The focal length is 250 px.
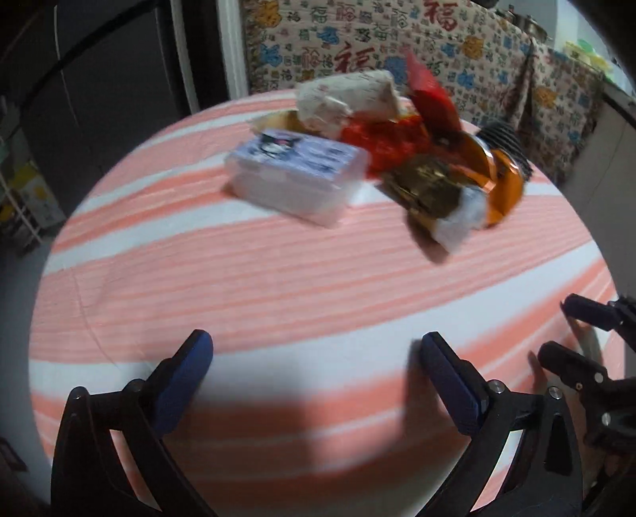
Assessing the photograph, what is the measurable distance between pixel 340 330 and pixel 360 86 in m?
0.173

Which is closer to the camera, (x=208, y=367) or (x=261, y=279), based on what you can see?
(x=208, y=367)

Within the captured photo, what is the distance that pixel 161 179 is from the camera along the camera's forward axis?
20.0cm

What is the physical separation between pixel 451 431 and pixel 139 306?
0.189 metres

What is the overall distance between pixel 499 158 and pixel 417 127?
0.248 feet

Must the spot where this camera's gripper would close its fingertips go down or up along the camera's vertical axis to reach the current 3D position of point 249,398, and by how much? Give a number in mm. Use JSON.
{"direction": "down", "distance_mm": 28}

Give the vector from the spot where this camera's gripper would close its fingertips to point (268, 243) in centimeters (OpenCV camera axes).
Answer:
(-3.0, -4.7, 2.1)

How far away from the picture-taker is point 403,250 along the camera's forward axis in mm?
150

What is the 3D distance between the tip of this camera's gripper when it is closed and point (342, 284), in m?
0.028

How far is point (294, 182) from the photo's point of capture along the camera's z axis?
0.143m

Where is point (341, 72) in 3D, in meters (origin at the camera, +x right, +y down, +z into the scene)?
(0.072, -0.535, 0.536)

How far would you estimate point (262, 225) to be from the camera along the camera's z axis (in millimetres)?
160

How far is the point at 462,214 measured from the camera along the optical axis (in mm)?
124

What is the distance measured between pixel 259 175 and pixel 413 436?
17.5 centimetres

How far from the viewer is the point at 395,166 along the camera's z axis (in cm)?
17.7

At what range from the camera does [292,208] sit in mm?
158

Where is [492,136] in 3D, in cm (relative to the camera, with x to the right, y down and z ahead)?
(18.5, -13.3, 18.2)

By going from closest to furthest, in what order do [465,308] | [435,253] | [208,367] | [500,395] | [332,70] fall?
[500,395] → [208,367] → [465,308] → [435,253] → [332,70]

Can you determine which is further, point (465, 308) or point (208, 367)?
point (465, 308)

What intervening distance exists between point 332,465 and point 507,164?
0.233m

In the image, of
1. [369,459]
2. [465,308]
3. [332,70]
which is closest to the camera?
[369,459]

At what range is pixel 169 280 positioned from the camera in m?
0.134

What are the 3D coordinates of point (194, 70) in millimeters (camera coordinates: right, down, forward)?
(-313, -497, 427)

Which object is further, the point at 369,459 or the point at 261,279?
the point at 261,279

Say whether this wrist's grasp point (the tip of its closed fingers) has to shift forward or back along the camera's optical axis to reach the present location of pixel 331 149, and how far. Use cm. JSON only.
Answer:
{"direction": "forward", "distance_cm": 2.3}

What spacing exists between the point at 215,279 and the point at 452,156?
18.9 cm

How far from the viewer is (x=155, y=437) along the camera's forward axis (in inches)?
1.69
